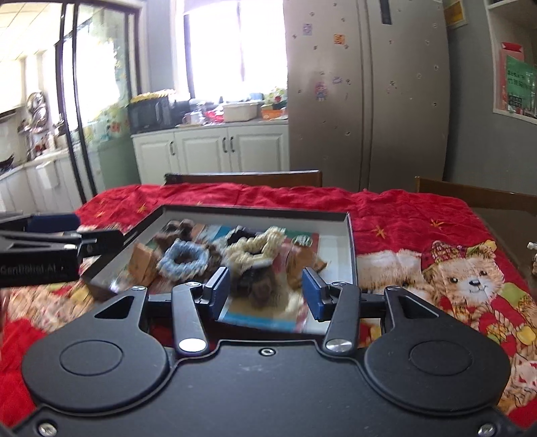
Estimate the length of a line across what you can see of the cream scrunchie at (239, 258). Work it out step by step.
True size ≈ 6.8 cm
Edge pixels: (224, 262), (283, 241)
Apparent size = √((283 − 224)² + (262 − 241)²) = 63 px
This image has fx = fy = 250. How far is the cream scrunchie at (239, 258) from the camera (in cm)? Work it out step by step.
Distance from the camera = focal length × true size ÷ apparent size = 250 × 6.8 ÷ 63 = 27.0 cm
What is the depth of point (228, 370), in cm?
4.8
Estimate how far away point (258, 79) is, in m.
1.901
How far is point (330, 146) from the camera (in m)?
1.253
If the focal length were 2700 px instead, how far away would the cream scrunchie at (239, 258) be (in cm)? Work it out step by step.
Distance from the camera = focal length × true size ÷ apparent size = 2700 × 6.8 ÷ 63 = 291.4 cm
